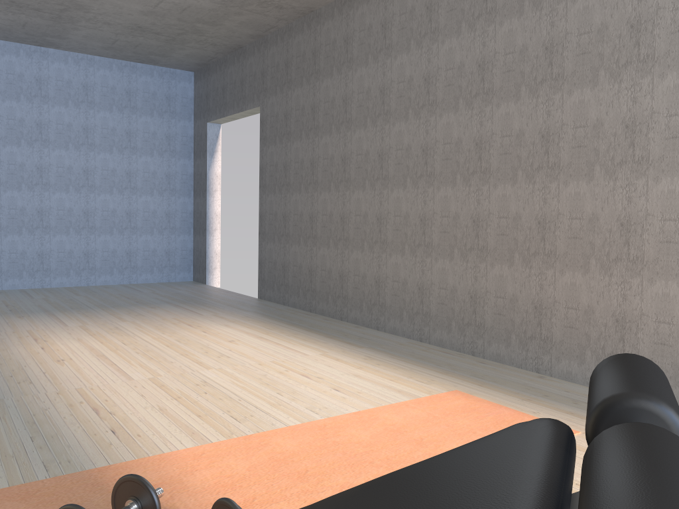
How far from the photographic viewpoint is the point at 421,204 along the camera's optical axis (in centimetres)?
425

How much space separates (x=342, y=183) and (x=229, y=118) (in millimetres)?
2623

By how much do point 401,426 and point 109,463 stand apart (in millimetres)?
1171

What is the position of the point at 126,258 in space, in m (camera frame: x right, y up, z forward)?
(-2.68, -0.05, 7.39)

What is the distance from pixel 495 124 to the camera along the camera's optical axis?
3.68 metres

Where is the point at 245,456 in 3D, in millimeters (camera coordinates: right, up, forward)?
(-347, -750, 2176)

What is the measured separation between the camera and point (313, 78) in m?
5.38

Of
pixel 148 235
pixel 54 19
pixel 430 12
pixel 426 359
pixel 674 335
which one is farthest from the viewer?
pixel 148 235

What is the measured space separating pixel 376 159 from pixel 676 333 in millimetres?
2532

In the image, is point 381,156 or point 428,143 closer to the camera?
point 428,143

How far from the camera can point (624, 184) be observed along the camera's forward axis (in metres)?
3.01

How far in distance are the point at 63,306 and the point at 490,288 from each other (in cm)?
401

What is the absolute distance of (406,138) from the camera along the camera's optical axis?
4.36 meters

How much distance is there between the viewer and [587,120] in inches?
125

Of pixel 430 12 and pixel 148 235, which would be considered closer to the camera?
pixel 430 12

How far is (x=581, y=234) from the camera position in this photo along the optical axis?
322cm

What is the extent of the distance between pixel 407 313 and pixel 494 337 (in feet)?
2.70

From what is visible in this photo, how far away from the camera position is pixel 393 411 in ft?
8.94

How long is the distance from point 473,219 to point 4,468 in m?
2.89

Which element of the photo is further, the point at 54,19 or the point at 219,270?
the point at 219,270

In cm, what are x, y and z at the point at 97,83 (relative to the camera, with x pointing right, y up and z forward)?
(-291, 206, 706)

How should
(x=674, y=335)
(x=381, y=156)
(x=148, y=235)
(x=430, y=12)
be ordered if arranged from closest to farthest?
(x=674, y=335)
(x=430, y=12)
(x=381, y=156)
(x=148, y=235)

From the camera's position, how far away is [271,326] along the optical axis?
4773mm
